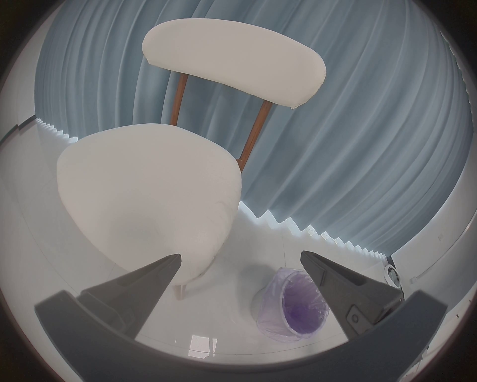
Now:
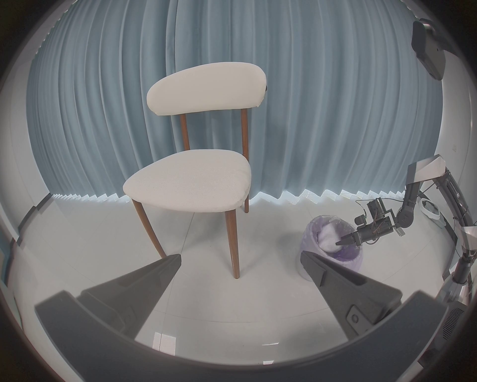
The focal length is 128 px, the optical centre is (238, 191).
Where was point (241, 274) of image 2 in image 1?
[186, 296]
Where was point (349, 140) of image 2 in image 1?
[357, 189]
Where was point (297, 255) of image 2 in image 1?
[256, 293]
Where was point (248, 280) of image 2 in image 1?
[191, 304]
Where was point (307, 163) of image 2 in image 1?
[306, 195]
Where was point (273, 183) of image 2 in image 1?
[259, 200]
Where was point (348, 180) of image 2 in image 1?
[335, 225]
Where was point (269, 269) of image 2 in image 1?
[219, 300]
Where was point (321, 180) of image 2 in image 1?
[310, 216]
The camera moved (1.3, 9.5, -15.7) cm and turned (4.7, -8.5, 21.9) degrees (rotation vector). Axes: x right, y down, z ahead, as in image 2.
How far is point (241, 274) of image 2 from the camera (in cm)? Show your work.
Match in image 1: (186, 296)
Lens distortion: too large to triangulate
Estimated depth ~ 52.1 cm
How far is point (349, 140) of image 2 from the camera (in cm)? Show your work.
Match in image 1: (357, 189)
Lens distortion: too large to triangulate
Estimated depth ~ 70.2 cm
